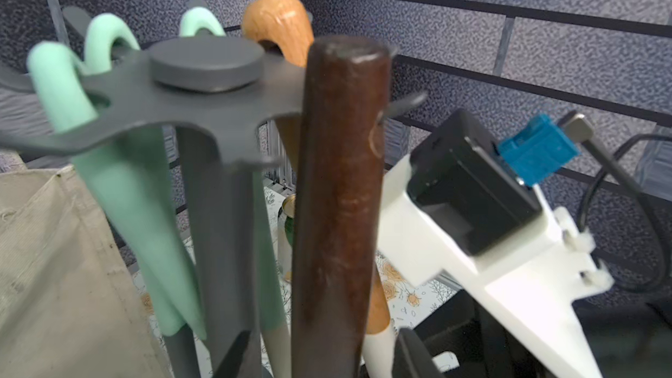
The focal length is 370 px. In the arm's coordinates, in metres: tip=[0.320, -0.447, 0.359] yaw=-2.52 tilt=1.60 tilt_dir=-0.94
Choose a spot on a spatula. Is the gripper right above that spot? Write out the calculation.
Spatula: pixel (340, 183)
Going straight down, the gripper lands at: (320, 346)
Error right in the image: about 0.004 m
Error up in the image: about 0.001 m
Image right, in the arm's axes = (cos(yaw), sin(yaw)) = (cos(-2.52), sin(-2.52)) = (-0.813, -0.582)
Image up, in the arm's axes = (-sin(yaw), cos(yaw)) = (0.582, -0.813)
Move = error right * image right + error up * image up = 0.004 * (-0.813, -0.582) + 0.001 * (0.582, -0.813) = (-0.003, -0.003) m
New position = tip + move = (0.320, -0.447) + (-0.003, -0.003) = (0.317, -0.450) m
Distance to move = sqrt((-0.003)^2 + (-0.003)^2) = 0.004 m
Lined up (within 0.02 m)? 0.004 < 0.02, so yes
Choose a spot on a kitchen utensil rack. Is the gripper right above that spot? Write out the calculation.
Kitchen utensil rack: pixel (207, 70)
Going straight down, the gripper lands at: (320, 346)
Error right in the image: about -0.025 m
Error up in the image: about 0.012 m
Image right, in the arm's axes = (cos(yaw), sin(yaw)) = (cos(-2.52), sin(-2.52)) = (-0.813, -0.582)
Image up, in the arm's axes = (-sin(yaw), cos(yaw)) = (0.582, -0.813)
Move = error right * image right + error up * image up = -0.025 * (-0.813, -0.582) + 0.012 * (0.582, -0.813) = (0.027, 0.005) m
New position = tip + move = (0.320, -0.447) + (0.027, 0.005) = (0.347, -0.442) m
Distance to move = sqrt(0.027^2 + 0.005^2) = 0.027 m
Lined up (within 0.02 m)? 0.027 >= 0.02, so no
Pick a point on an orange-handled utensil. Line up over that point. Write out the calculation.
Orange-handled utensil: pixel (278, 31)
Going straight down, the gripper lands at: (320, 346)
Error right in the image: about -0.013 m
Error up in the image: about 0.045 m
Image right, in the arm's axes = (cos(yaw), sin(yaw)) = (cos(-2.52), sin(-2.52)) = (-0.813, -0.582)
Image up, in the arm's axes = (-sin(yaw), cos(yaw)) = (0.582, -0.813)
Move = error right * image right + error up * image up = -0.013 * (-0.813, -0.582) + 0.045 * (0.582, -0.813) = (0.037, -0.029) m
New position = tip + move = (0.320, -0.447) + (0.037, -0.029) = (0.357, -0.476) m
Distance to move = sqrt(0.037^2 + (-0.029)^2) = 0.047 m
Already lined up (within 0.02 m)? 0.047 >= 0.02, so no
